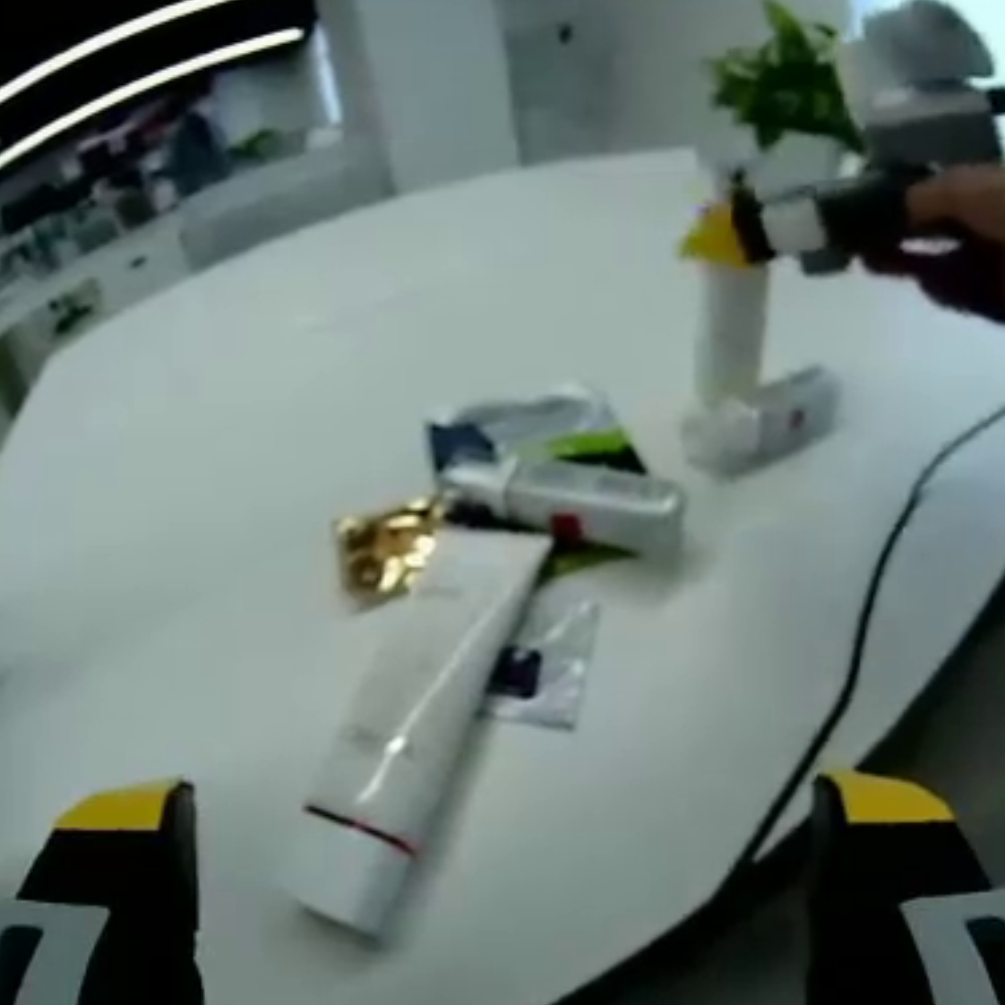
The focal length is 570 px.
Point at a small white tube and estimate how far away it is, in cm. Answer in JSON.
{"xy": [385, 775], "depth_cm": 18.6}
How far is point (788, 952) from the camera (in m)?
0.140
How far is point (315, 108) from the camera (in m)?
3.571
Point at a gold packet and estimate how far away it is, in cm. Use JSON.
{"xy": [385, 546], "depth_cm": 30.2}
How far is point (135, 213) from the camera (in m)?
2.829
